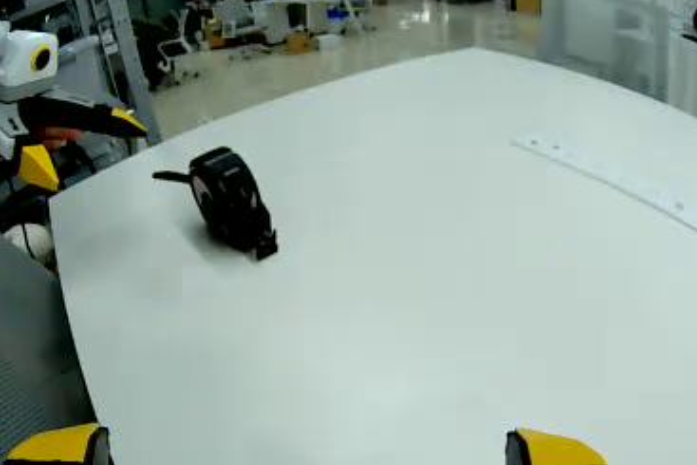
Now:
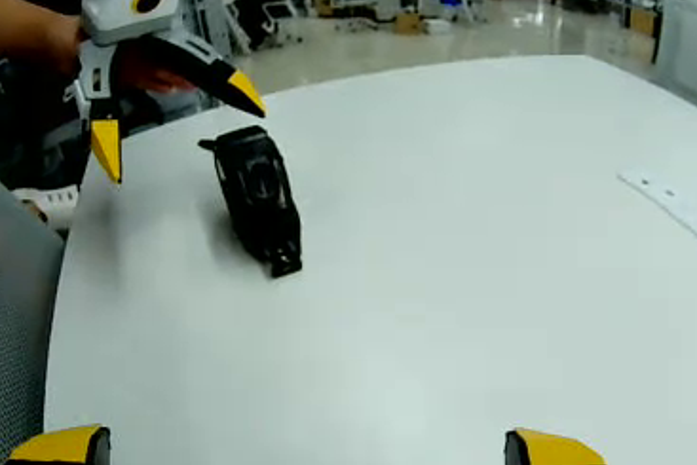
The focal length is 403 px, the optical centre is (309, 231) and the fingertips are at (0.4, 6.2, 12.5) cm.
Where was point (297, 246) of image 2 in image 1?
[271, 233]
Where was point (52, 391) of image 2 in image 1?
[97, 412]
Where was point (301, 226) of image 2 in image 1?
[270, 220]
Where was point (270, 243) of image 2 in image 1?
[252, 234]
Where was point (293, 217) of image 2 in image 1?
[264, 213]
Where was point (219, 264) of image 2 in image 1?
[210, 261]
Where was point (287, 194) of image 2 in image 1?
[257, 195]
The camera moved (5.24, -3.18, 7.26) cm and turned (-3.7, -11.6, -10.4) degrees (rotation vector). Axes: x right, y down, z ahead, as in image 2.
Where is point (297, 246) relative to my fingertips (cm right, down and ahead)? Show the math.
In image 1: (271, 233)
Lens distortion: small
Without the rotation = (271, 233) rotated by (3.7, 11.6, 10.4) degrees = (355, 207)
Disparity in x = 355 - 297 = 58 px
Pixels from centre = 355 - 309 = 46 px
Depth = (focal length * move right - pixels from centre * move ahead) / disparity = (403 * 5.24 - 46 * 7.26) / 58 = (2111.72 - 333.96) / 58 = 1777.76 / 58 = 30.7 cm
Right of the camera = (x - centre x) * depth / focal length = (297 - 309) * 30.7 / 403 = -0.9 cm
Down from the camera = (y - centre y) * depth / focal length = (246 - 231) * 30.7 / 403 = 1.1 cm
Offset = (right, down, depth) - fingertips = (-0.9, 1.1, 30.7) - (0.4, 6.2, 12.5) = (-1.3, -5.1, 18.2) cm
Between the fingers? no
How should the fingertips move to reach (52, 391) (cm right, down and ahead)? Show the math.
In image 1: (97, 412)
Lens distortion: too large to triangulate
Depth by eye ≈ 22.2 cm
Right of the camera ≈ -17.9 cm
Down from the camera ≈ 11.2 cm
Offset = (right, down, depth) - fingertips = (-17.9, 11.2, 22.2) - (0.4, 6.2, 12.5) = (-18.3, 5.0, 9.7) cm
Between the fingers? no
